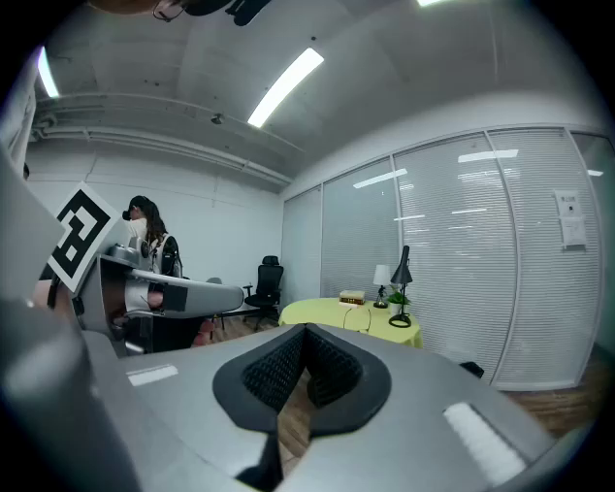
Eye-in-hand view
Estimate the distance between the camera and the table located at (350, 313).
1.02 m

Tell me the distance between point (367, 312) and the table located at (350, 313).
0.14 m

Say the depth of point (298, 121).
2.26 m

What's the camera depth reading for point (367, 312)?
1.04 m

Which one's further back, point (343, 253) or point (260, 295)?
Point (260, 295)

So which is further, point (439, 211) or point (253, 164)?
Point (253, 164)

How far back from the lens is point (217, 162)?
2.03 m

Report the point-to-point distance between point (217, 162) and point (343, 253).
2.48 m

